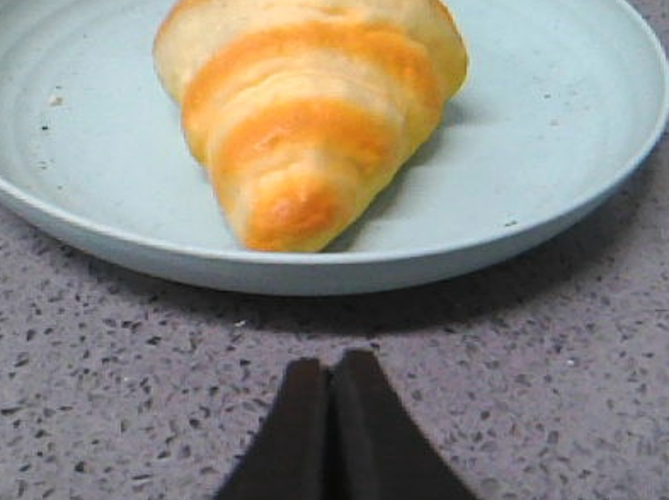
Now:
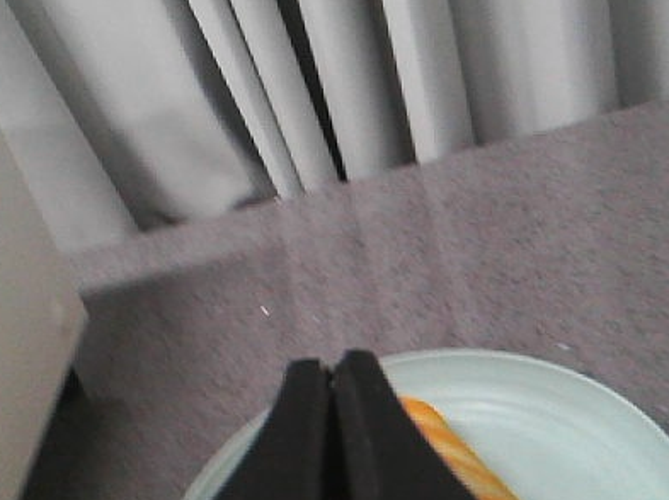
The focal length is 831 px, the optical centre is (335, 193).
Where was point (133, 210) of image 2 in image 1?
out of view
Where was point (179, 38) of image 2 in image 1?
out of view
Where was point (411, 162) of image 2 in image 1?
out of view
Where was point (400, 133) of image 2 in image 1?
out of view
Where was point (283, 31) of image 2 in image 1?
out of view
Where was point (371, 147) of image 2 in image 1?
out of view
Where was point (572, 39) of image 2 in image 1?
out of view
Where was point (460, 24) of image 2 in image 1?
out of view
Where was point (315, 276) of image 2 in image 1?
out of view
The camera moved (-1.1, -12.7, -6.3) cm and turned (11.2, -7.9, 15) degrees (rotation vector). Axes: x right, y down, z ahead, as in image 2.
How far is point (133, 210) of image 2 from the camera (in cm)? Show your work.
In image 1: out of view, so can't triangulate
Depth ≈ 69.0 cm
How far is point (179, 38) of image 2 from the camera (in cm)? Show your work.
In image 1: out of view, so can't triangulate
Depth ≈ 61.3 cm
